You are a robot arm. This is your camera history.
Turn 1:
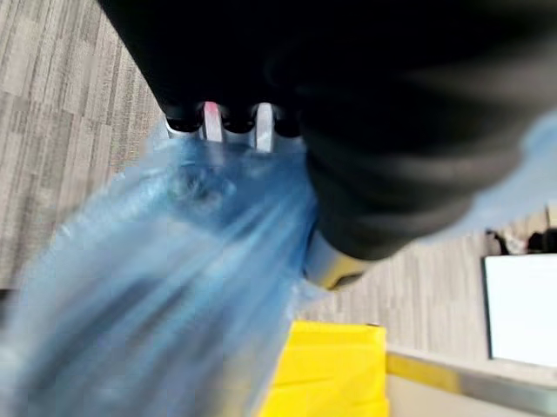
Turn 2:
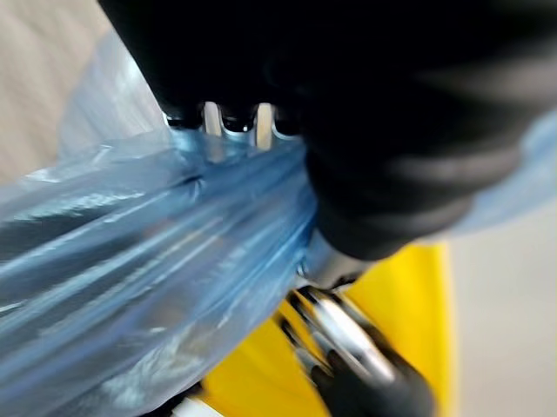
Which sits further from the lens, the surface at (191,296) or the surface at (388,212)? Farther: the surface at (191,296)
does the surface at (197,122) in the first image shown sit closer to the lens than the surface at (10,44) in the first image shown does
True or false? true
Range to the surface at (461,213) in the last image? I'd say 66 millimeters.
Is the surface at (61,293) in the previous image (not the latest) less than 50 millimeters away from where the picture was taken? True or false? false
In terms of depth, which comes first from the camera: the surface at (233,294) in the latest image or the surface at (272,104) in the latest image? It looks like the surface at (272,104) in the latest image is nearer.
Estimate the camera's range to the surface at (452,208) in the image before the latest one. Roughly 64 millimeters.
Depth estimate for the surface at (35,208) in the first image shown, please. That's 563 millimeters.
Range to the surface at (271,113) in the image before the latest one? 105 millimeters.
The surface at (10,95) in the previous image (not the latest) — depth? Maybe 562 millimeters.
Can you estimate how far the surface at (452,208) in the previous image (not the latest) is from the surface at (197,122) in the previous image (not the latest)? The distance is about 95 millimeters.
